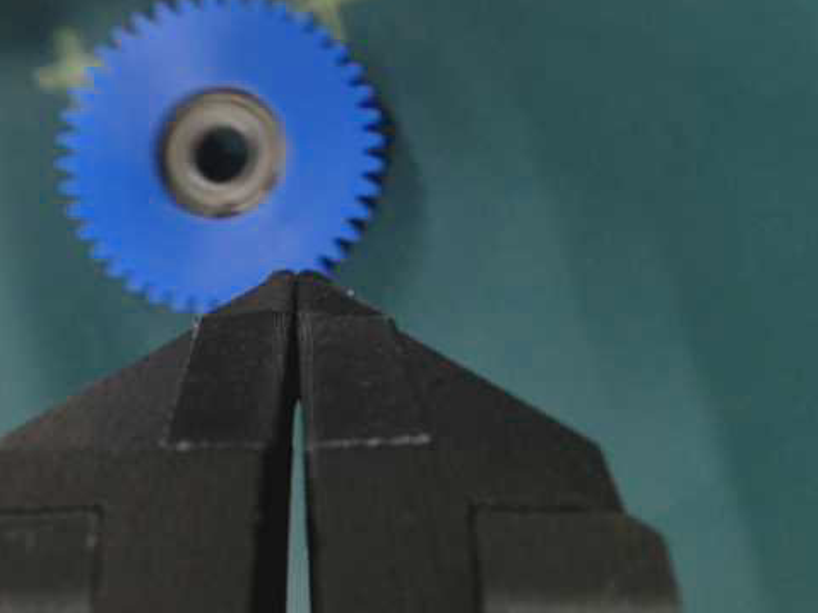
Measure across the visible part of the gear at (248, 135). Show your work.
Actual span ≈ 8.6 cm
Edge pixels: (63, 196), (376, 94)
Span in pixels = √((376 - 63)² + (196 - 94)²) = 329 px
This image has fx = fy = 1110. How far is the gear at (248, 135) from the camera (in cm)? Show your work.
Depth = focal length × actual span / span in pixels = 1110 × 8.6 / 329 = 29.0 cm
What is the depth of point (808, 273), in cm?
29.0
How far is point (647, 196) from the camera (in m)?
0.294
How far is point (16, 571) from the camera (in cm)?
7.8
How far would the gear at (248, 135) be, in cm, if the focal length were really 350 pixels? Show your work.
Depth = focal length × actual span / span in pixels = 350 × 8.6 / 329 = 9.1 cm
